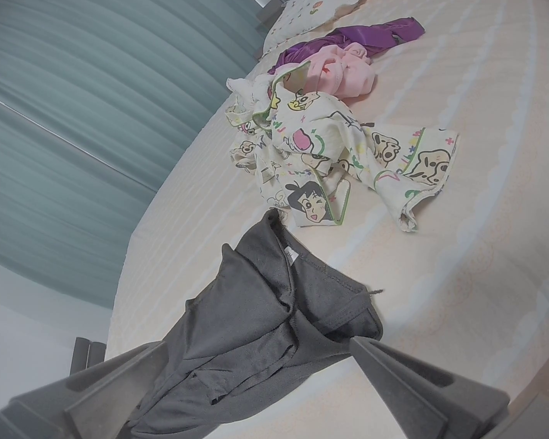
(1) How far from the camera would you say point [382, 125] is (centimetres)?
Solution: About 22.1 cm
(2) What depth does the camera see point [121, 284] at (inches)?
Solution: About 32.6 in
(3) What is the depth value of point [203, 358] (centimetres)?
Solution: About 20.0 cm
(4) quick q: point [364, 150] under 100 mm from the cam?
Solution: No
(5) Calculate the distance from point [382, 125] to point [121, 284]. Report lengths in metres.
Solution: About 1.196 m
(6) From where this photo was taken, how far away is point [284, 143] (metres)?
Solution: About 0.230 m
